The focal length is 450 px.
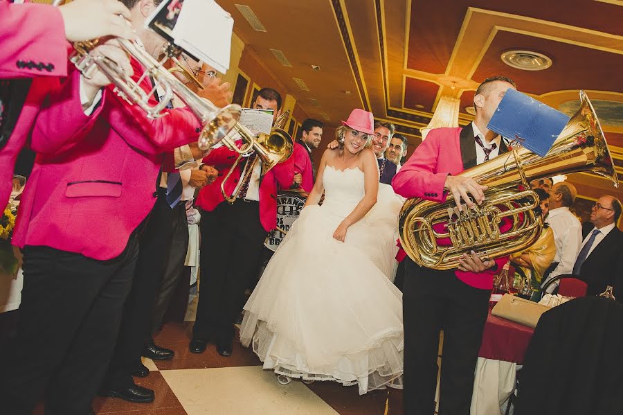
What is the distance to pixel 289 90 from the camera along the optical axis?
1306cm

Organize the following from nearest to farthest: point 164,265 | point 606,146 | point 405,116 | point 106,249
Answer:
point 106,249 < point 606,146 < point 164,265 < point 405,116

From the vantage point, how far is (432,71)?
8.75 metres

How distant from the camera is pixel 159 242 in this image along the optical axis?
2.53 m

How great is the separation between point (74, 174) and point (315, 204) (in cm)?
250

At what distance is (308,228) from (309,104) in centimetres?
1176

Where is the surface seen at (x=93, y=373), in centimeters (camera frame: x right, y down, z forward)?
(-76, 57, 156)

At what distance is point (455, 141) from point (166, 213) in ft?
5.32

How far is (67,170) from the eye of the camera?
1.42m

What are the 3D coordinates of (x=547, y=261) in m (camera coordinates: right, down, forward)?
(1.80, 0.41, 3.42)

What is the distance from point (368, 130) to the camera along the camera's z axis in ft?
11.4

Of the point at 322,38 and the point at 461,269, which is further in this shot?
the point at 322,38

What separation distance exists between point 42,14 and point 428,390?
215cm

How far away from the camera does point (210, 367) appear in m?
3.07

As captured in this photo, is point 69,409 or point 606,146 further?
point 606,146

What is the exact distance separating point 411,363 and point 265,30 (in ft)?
24.4

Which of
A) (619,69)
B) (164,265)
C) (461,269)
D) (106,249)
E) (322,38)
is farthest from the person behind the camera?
(322,38)

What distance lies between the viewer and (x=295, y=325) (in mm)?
2932

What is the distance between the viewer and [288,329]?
2941 mm

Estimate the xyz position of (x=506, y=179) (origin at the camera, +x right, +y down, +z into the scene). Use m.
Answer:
(0.87, -0.13, 2.01)

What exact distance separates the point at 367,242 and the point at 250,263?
92 cm

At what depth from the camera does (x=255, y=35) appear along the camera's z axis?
8.72 metres
